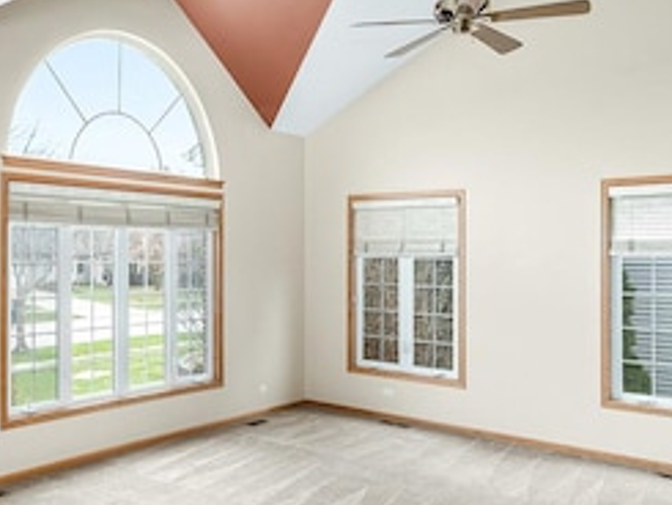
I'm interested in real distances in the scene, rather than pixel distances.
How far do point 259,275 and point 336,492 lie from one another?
7.99ft

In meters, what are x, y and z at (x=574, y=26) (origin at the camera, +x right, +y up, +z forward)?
(1.72, 1.73, 5.98)

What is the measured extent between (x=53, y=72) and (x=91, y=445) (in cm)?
275

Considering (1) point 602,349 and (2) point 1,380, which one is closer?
(2) point 1,380

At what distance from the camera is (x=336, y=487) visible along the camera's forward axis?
5.02m

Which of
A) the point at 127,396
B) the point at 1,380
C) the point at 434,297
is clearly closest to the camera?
the point at 1,380

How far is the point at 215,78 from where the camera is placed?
6257 millimetres

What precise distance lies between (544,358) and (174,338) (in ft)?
9.59

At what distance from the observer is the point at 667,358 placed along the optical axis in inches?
232

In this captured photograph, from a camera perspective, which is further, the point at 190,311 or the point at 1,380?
the point at 190,311

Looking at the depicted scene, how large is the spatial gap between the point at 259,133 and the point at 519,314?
2.71m

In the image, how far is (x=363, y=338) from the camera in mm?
7172

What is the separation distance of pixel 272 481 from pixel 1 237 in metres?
2.46

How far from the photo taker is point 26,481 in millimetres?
4669

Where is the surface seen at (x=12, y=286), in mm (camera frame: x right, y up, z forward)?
(-2220, -240, 4679)

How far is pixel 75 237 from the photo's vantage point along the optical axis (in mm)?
5168

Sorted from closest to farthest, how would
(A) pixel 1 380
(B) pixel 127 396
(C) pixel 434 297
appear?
1. (A) pixel 1 380
2. (B) pixel 127 396
3. (C) pixel 434 297

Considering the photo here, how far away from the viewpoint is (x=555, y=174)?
20.0ft

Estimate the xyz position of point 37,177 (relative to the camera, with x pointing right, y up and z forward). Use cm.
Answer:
(-207, 52, 472)

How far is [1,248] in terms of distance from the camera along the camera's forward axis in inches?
177

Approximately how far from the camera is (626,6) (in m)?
5.79

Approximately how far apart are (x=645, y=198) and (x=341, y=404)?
3.16m
